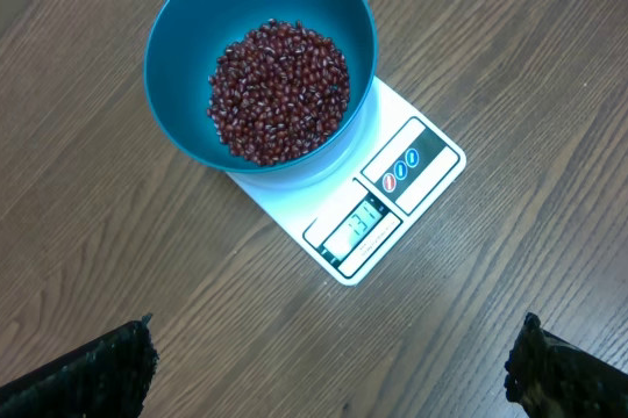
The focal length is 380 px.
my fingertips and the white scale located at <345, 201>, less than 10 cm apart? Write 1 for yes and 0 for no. 0
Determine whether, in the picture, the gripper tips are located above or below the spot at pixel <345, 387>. above
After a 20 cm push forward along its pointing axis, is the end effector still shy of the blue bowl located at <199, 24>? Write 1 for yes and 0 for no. 1
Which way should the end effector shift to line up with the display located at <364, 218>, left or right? right
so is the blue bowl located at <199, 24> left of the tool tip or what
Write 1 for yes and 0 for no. 1
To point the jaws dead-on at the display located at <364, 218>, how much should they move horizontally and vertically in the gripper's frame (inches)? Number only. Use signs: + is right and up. [0.9, -3.0]
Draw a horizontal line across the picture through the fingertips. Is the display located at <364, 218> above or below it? above
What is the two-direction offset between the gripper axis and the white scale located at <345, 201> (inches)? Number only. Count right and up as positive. [0.2, -2.5]
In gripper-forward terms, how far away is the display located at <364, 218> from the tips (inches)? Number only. 8.4
